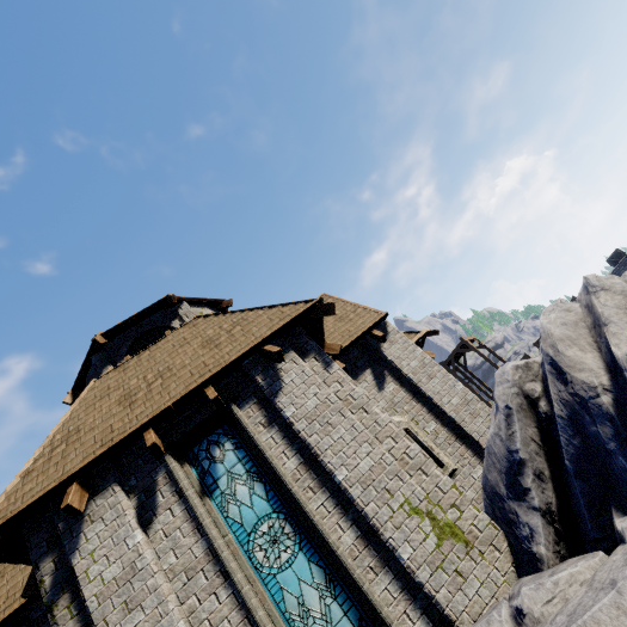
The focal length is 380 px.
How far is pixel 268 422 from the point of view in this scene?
7630 millimetres

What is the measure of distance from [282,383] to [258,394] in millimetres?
562

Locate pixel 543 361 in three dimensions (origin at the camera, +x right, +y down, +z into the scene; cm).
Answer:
(408, 85, 654)

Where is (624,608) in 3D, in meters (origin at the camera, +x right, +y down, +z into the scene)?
(3.01, 2.85, 3.67)

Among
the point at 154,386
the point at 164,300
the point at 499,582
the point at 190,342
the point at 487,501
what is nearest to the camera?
the point at 499,582

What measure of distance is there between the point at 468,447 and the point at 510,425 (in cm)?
382

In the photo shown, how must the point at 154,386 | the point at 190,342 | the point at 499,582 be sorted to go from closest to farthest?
1. the point at 499,582
2. the point at 154,386
3. the point at 190,342

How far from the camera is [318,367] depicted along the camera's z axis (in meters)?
8.18

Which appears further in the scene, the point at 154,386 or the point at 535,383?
the point at 154,386

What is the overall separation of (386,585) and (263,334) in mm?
4853

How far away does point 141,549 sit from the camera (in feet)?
21.2

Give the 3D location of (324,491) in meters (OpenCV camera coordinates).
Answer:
(0.21, 3.08, 6.85)

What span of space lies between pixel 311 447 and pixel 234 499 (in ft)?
5.24

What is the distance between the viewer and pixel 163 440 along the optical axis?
24.5 ft

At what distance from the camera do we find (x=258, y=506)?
22.9 feet

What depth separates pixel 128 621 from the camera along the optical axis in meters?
5.96

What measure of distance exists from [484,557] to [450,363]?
31.4m

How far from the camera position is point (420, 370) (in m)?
10.9

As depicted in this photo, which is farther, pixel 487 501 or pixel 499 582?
pixel 487 501

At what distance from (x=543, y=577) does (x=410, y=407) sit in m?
5.60

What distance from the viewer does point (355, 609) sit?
606 centimetres

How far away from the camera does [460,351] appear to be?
3367 centimetres

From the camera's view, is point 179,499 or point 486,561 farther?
point 179,499
